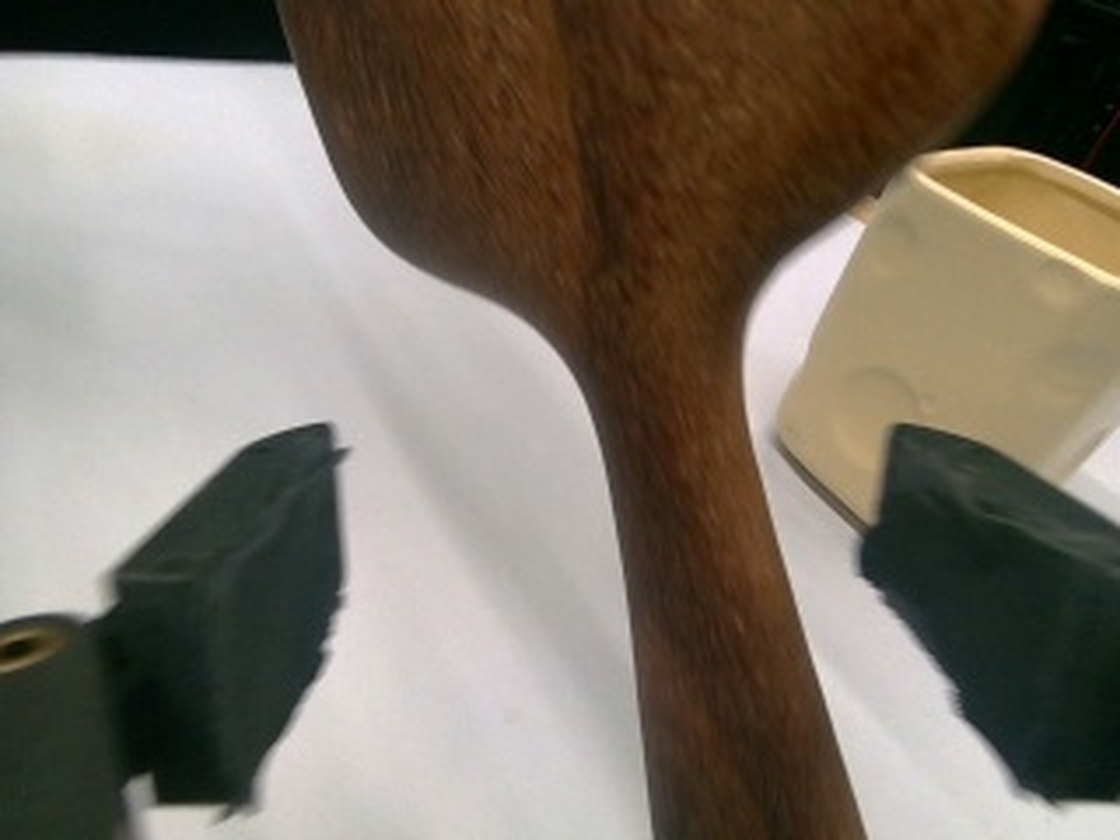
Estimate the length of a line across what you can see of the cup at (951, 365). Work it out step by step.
Actual span ≈ 13.0 cm
Edge pixels: (835, 496), (1112, 185)
Span in pixels = √((1112 - 835)² + (496 - 185)²) = 416 px
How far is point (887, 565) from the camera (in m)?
0.093
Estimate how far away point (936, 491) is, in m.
0.084
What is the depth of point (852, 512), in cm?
26.7
